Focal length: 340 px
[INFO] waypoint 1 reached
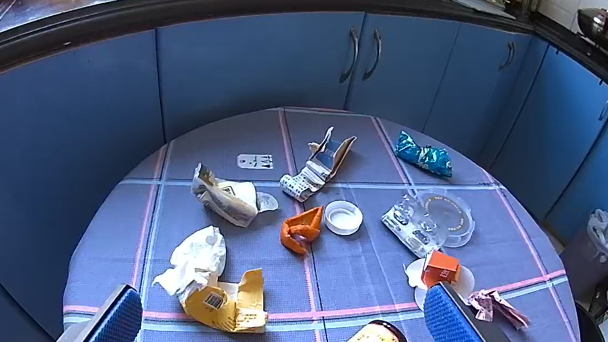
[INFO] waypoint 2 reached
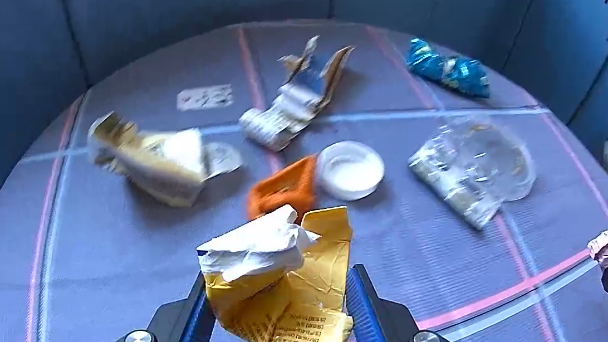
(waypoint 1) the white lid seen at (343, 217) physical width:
4 centimetres.
